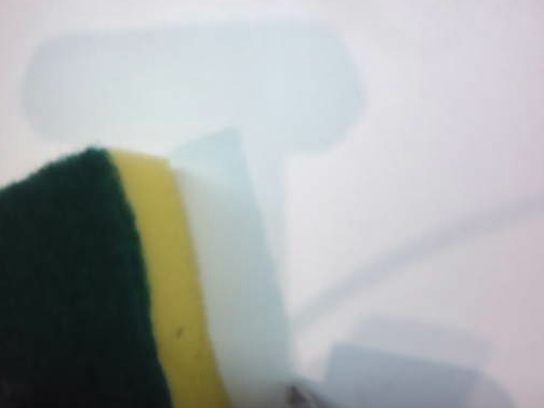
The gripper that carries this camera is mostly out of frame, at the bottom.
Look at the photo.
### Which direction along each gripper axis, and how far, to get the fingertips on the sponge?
2.2 centimetres to the left, 1.6 centimetres up, 0.6 centimetres forward

